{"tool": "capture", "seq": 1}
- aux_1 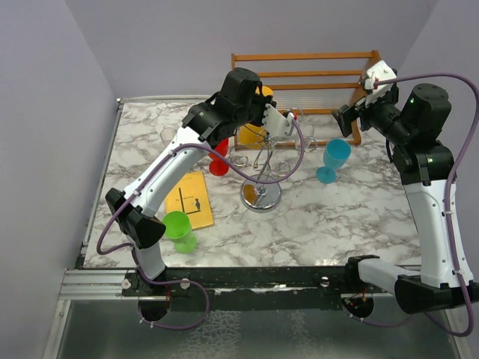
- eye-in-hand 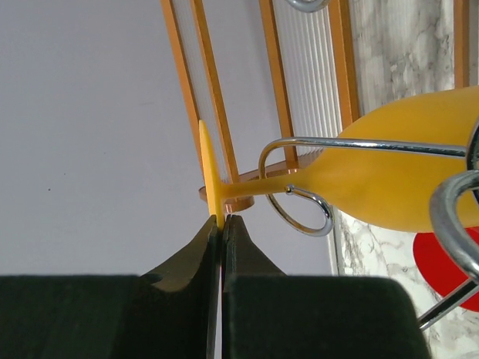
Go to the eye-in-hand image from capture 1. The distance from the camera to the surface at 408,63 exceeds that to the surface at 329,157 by 25.5 cm.
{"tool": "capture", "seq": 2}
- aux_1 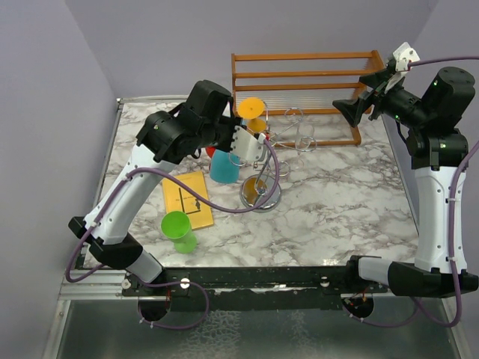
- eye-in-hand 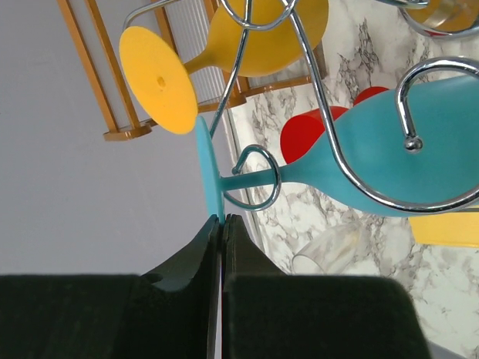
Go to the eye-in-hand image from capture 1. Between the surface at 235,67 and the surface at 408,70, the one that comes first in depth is the surface at 408,70.
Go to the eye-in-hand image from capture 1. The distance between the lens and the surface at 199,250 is 9.7 cm.
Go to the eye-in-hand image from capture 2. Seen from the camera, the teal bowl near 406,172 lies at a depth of 13.3 cm.
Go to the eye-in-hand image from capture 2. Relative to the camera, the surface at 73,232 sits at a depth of 54.6 cm.
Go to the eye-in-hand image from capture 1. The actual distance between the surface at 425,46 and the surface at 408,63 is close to 2.9 cm.
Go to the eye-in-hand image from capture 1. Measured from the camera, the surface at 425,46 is 38.9 cm away.
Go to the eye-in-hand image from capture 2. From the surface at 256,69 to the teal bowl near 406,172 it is 16.2 cm.
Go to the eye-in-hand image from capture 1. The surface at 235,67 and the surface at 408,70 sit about 26.6 cm from each other.
